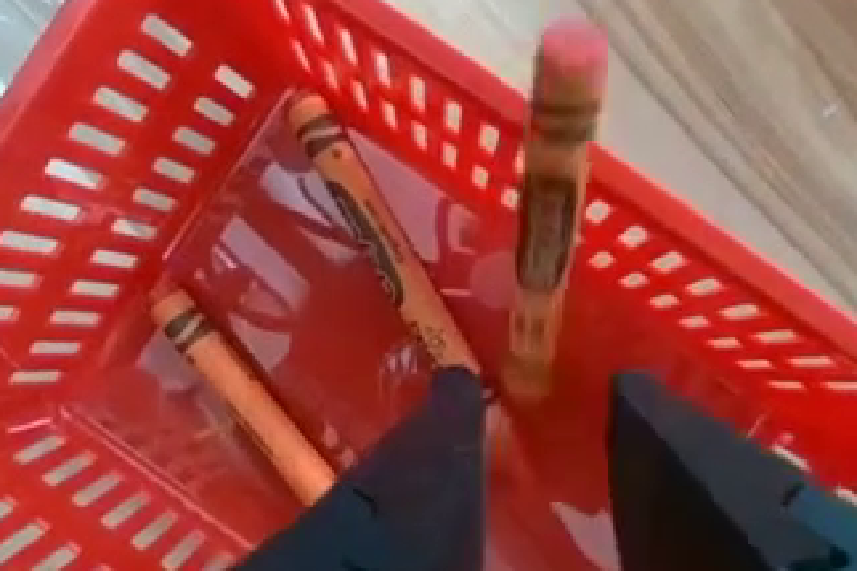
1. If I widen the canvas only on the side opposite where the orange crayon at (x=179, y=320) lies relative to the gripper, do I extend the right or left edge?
right
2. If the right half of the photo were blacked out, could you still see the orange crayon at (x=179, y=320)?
yes
